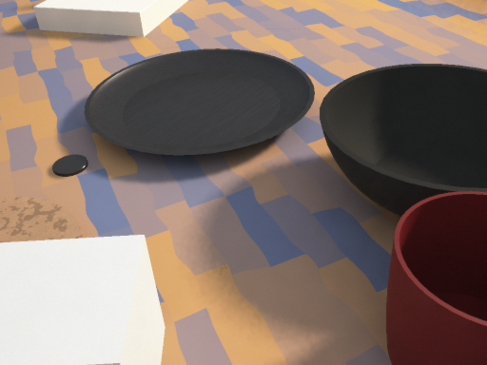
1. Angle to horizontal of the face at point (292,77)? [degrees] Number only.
27
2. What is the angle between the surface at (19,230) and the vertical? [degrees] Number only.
90
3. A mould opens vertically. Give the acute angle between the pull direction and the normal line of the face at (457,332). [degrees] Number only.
89
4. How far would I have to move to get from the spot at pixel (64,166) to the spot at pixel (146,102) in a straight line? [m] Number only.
0.076
